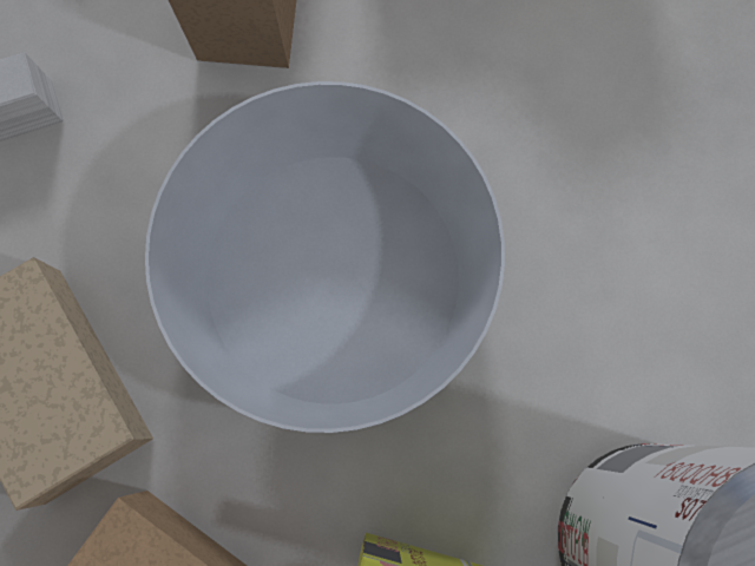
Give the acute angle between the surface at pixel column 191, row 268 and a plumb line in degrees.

18

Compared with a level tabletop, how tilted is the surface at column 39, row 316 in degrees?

0

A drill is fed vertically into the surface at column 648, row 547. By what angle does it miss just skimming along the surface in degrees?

0

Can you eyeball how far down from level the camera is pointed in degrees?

79

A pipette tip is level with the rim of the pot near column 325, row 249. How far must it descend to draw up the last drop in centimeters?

4.5

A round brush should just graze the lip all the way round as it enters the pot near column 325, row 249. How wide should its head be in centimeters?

11.1

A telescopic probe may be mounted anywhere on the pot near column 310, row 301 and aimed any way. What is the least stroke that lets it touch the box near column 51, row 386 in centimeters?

3.0

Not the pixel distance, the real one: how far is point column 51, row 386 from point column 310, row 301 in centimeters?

9.3

